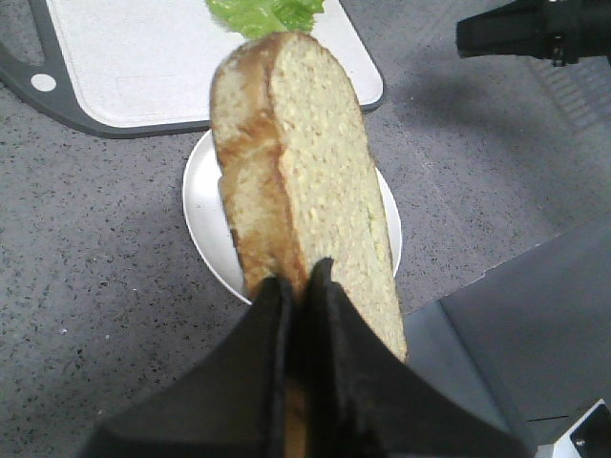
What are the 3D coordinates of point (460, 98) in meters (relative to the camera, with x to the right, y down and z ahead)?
(0.185, -0.131, 0.565)

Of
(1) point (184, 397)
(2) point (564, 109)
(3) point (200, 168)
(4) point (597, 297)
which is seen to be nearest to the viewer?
(1) point (184, 397)

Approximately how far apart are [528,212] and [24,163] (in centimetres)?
47.6

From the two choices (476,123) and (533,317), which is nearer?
(476,123)

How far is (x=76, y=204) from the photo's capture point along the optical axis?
313 mm

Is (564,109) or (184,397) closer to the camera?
(184,397)

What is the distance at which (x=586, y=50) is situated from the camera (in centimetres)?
36.7

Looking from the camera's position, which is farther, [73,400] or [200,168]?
[200,168]

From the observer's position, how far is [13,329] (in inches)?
10.48

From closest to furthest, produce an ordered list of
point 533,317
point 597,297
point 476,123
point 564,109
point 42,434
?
1. point 42,434
2. point 476,123
3. point 564,109
4. point 597,297
5. point 533,317

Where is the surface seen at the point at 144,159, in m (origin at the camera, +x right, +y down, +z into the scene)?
(-0.121, -0.036, 0.350)

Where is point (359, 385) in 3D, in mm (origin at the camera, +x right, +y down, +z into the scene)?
(8, 27, 72)

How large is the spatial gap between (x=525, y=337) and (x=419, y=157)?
0.919 meters

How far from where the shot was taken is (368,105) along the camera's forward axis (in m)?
0.477

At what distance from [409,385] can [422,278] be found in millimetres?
347

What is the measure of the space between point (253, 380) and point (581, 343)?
1.248m

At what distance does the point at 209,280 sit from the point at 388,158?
224mm

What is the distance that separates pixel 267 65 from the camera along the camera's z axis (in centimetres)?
12.6

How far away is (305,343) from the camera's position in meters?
0.117

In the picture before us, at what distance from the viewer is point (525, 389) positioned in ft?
4.166

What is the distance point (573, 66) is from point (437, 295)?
0.539 m

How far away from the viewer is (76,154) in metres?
0.330

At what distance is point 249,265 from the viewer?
4.86 inches
